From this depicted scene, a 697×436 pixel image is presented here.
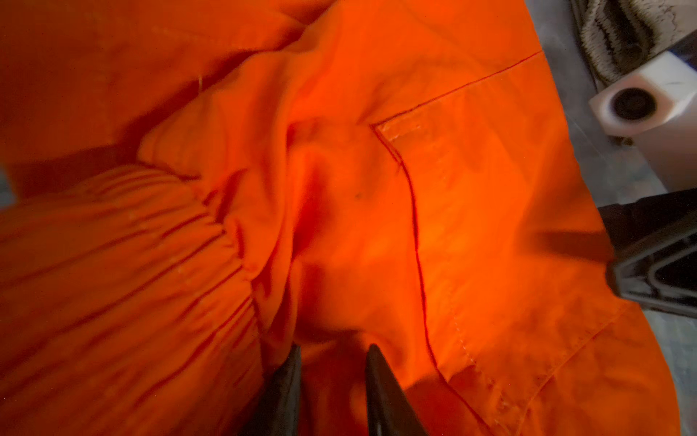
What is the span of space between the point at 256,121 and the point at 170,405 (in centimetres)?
7.7

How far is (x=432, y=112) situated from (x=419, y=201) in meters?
0.042

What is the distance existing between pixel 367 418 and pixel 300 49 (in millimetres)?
128

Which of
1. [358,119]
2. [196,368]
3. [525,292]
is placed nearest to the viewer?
[196,368]

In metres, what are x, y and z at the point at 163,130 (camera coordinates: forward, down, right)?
(0.069, -0.024, -0.049)

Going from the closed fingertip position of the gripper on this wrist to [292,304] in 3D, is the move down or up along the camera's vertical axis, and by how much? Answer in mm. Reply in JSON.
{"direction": "up", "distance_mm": 21}

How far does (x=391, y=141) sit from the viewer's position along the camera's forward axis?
106 mm

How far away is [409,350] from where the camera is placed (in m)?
0.109

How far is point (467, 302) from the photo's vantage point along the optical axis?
11.9cm

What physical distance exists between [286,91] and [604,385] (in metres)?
0.206

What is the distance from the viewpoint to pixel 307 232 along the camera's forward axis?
0.097 m

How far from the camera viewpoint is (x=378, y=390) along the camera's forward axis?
7.0 centimetres

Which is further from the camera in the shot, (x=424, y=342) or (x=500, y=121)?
(x=500, y=121)

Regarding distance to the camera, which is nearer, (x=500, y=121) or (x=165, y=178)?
(x=165, y=178)

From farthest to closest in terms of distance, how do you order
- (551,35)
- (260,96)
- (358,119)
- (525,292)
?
(551,35) > (525,292) > (358,119) > (260,96)

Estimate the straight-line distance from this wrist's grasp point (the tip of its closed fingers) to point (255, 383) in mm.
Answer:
31

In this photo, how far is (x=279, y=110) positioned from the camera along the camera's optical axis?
84 mm

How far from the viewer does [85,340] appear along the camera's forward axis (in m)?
0.048

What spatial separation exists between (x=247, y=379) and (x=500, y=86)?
0.184 meters

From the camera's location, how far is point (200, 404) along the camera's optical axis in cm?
6.0

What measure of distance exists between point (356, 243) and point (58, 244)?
82mm

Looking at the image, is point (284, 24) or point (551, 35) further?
point (551, 35)

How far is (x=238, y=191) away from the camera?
8.1cm

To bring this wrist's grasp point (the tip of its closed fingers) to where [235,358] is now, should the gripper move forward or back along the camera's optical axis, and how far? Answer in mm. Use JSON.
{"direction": "back", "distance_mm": 24}

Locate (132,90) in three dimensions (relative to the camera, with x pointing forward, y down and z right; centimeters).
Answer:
(7.3, -3.7, -6.1)

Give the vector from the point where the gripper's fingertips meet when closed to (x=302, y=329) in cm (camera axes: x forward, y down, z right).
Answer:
(0.3, -1.0, -1.2)

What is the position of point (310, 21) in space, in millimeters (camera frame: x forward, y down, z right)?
(100, -77, -10)
